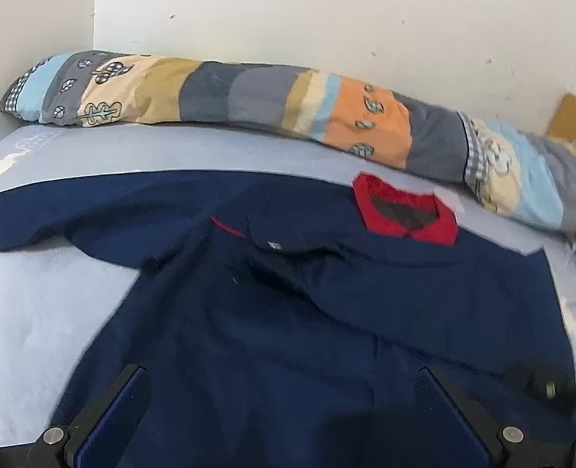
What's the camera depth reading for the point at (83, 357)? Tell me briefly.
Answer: Somewhere near 19.7 centimeters.
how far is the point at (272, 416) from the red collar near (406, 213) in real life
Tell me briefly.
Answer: Somewhere around 37.2 centimeters.
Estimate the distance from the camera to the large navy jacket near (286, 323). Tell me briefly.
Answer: 27.3 centimeters from the camera.
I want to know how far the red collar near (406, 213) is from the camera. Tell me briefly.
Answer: Roughly 46.8 centimeters from the viewpoint.
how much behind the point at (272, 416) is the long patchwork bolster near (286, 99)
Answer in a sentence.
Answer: It's 38.3 centimeters farther away.
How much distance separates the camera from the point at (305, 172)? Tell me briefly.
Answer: Around 53.9 centimeters.
